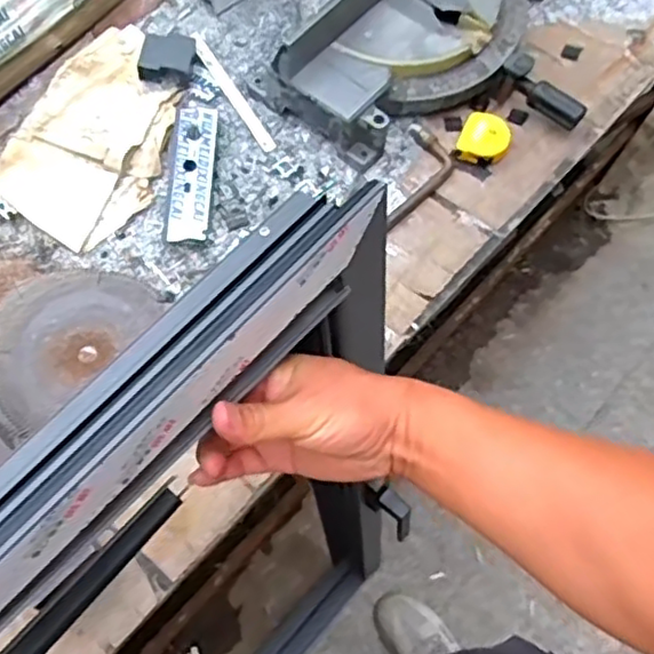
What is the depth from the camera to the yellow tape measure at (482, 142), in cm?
98.1
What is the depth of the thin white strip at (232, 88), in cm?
105.6
